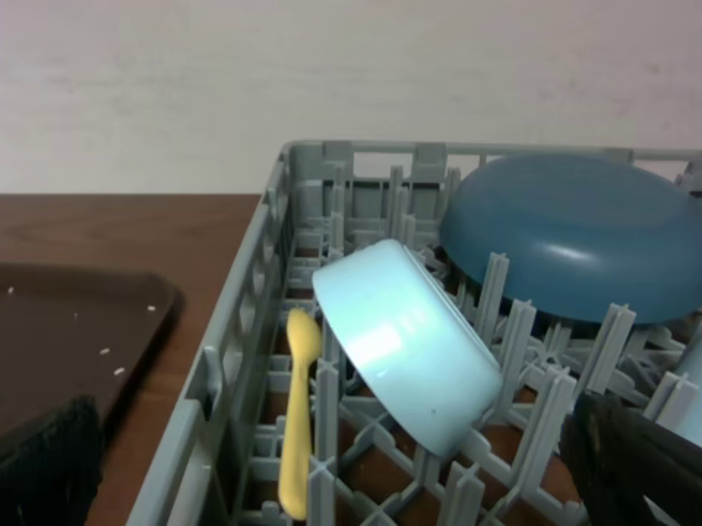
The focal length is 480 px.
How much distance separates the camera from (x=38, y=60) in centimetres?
51.0

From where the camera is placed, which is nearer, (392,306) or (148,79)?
(392,306)

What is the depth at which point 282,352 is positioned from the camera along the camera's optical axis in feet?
1.116

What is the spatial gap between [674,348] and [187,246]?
17.15 inches

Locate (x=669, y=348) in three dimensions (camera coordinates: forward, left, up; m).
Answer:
(0.355, -0.231, -0.062)

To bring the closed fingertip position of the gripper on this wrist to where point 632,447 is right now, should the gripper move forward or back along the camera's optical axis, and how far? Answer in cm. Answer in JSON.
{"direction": "back", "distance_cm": 1.7}

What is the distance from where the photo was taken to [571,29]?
533 millimetres

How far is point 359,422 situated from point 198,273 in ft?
0.775

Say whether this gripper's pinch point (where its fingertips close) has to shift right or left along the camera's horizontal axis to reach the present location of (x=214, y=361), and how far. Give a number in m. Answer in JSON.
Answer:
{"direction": "left", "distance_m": 0.057}

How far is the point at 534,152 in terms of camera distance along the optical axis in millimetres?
467

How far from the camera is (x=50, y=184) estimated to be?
0.581 meters

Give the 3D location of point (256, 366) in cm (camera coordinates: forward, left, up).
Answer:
(28.7, 5.8, -6.3)

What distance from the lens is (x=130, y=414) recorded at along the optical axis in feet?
0.990

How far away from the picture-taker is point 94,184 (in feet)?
1.918

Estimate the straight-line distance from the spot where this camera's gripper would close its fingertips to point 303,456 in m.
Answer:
0.164

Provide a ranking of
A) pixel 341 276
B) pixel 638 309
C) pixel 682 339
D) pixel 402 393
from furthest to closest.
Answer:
1. pixel 682 339
2. pixel 638 309
3. pixel 341 276
4. pixel 402 393

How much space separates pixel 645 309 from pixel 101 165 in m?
0.583

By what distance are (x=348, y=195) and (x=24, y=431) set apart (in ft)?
1.468

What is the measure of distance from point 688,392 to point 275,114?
476 mm

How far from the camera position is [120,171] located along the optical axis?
22.80 inches

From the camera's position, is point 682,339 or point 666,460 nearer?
point 666,460

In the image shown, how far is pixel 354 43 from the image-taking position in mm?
526

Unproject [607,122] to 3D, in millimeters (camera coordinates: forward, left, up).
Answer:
(586, -309, 170)

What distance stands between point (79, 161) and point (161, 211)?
0.126 metres

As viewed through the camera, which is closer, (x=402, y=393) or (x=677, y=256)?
(x=402, y=393)

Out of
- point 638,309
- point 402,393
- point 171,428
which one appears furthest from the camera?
point 638,309

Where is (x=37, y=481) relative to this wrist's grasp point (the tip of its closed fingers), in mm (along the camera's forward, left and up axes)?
(-22, 45, -1)
